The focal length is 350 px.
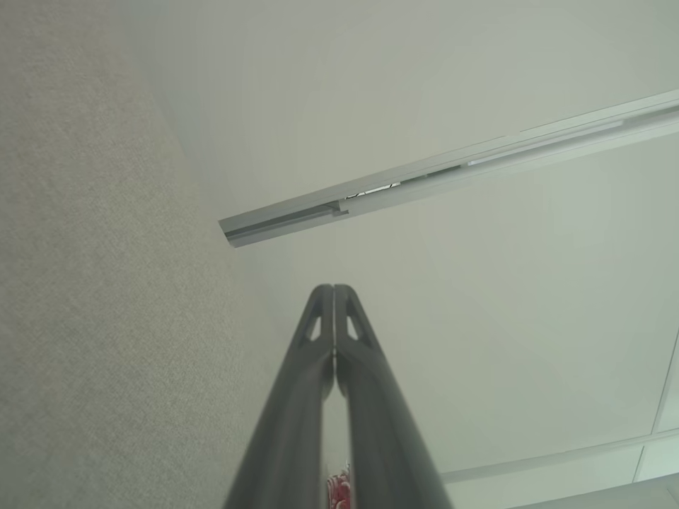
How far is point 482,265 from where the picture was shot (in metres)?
0.785

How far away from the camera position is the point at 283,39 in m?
0.570

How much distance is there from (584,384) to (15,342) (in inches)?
47.72

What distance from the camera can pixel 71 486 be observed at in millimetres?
150

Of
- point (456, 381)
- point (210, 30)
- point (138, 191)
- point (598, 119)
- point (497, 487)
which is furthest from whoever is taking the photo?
point (497, 487)

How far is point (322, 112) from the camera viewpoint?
0.625m

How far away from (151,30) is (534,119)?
2.210 ft

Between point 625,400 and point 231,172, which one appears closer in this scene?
point 231,172

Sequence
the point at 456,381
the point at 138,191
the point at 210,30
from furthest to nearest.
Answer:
1. the point at 456,381
2. the point at 210,30
3. the point at 138,191

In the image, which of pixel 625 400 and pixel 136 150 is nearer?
pixel 136 150

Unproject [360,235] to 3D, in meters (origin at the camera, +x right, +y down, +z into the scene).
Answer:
(0.044, -0.041, 0.749)

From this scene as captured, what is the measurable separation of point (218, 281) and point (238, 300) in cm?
4.5

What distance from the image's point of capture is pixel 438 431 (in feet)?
3.400

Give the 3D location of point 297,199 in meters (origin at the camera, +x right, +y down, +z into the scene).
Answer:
(-0.085, -0.112, 0.705)

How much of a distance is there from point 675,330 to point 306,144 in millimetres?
1051

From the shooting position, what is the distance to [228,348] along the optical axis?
0.330 m

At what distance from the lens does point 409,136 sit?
65.0 centimetres

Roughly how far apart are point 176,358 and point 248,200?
0.490 meters

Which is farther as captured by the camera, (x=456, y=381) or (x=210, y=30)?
(x=456, y=381)

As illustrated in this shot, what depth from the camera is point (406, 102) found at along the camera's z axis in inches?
24.46

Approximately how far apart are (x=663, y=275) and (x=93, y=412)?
1.097 m

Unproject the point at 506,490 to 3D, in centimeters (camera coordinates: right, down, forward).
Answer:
(56.9, 80.3, 112.3)

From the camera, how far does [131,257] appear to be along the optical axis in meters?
0.236
